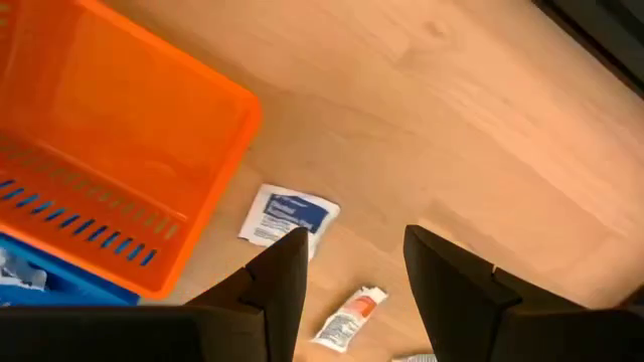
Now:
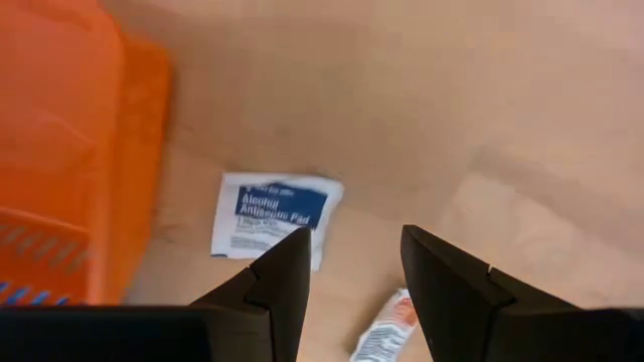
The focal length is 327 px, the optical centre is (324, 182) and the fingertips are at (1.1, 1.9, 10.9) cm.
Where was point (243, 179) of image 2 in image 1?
[274, 189]
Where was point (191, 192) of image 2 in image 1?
[238, 191]
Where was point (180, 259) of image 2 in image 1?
[216, 237]
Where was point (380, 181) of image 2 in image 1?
[364, 210]
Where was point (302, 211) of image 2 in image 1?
[308, 219]
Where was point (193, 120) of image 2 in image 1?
[254, 145]
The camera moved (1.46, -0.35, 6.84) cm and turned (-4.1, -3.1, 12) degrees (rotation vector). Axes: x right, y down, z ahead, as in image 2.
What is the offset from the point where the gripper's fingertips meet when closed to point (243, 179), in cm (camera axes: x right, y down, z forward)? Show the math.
In image 1: (274, 189)
Lens distortion: small
Corrected for the turn = (274, 189) rotated by (4.1, 3.1, -12) degrees = (292, 174)
Parallax in x = 292 − 243 = 49 px
Pixels from centre = 292 − 324 = -32 px
Depth = (focal length × move right − pixels from centre × move ahead) ÷ parallax = (327 × 1.46 − (-32) × 6.84) ÷ 49 = (477.42 − (-218.88)) ÷ 49 = 696.3 ÷ 49 = 14.2 cm
Right of the camera = (x − centre x) × depth ÷ focal length = (243 − 324) × 14.2 ÷ 327 = -3.5 cm
Down from the camera = (y − centre y) × depth ÷ focal length = (179 − 182) × 14.2 ÷ 327 = -0.1 cm
Offset = (right, down, depth) − fingertips = (-3.5, -0.1, 14.2) − (1.1, 1.9, 10.9) = (-4.6, -2.0, 3.3) cm
Would closing now pinch that exact spot? no
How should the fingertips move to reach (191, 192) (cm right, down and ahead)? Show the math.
In image 1: (238, 191)
Lens distortion: small
Corrected for the turn = (238, 191) rotated by (4.1, 3.1, -12) degrees = (258, 183)
Parallax in x = 258 − 191 = 67 px
Pixels from centre = 258 − 324 = -66 px
Depth = (focal length × move right − pixels from centre × move ahead) ÷ parallax = (327 × 1.46 − (-66) × 6.84) ÷ 67 = (477.42 − (-451.44)) ÷ 67 = 928.86 ÷ 67 = 13.9 cm
Right of the camera = (x − centre x) × depth ÷ focal length = (191 − 324) × 13.9 ÷ 327 = -5.7 cm
Down from the camera = (y − centre y) × depth ÷ focal length = (192 − 182) × 13.9 ÷ 327 = 0.4 cm
Offset = (right, down, depth) − fingertips = (-5.7, 0.4, 13.9) − (1.1, 1.9, 10.9) = (-6.8, -1.5, 3.0) cm
Would closing now pinch that exact spot? no
